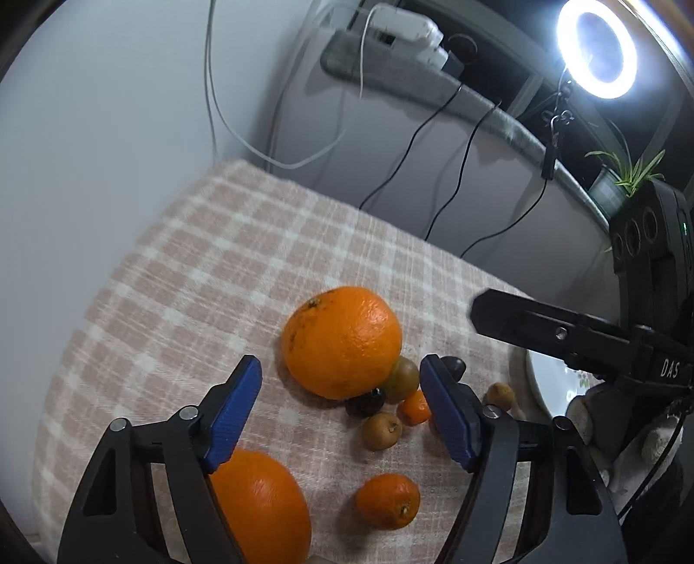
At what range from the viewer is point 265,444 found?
0.131m

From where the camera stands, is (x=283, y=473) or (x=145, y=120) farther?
(x=145, y=120)

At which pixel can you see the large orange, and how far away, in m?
(342, 341), 0.129 m

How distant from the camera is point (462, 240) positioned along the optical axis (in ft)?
1.681

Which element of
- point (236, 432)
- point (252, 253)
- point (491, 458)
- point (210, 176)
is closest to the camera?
point (491, 458)

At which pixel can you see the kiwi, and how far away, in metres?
[402, 379], 0.168 metres

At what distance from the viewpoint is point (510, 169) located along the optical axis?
1.221 ft

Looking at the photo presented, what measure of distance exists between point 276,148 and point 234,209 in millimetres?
264

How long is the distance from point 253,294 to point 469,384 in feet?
0.663

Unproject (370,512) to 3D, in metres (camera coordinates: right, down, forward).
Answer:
(0.016, 0.124, 0.108)

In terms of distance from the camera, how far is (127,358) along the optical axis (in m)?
0.124

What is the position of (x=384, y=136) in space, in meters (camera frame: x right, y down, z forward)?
(0.070, -0.251, 0.386)

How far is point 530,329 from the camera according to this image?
0.081 metres

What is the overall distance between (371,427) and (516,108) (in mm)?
1319

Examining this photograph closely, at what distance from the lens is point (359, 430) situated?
158 mm

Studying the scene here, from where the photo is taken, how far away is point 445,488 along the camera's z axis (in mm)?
144

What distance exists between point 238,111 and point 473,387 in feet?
1.303

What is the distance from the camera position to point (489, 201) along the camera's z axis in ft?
1.423

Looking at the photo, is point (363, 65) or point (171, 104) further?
point (363, 65)
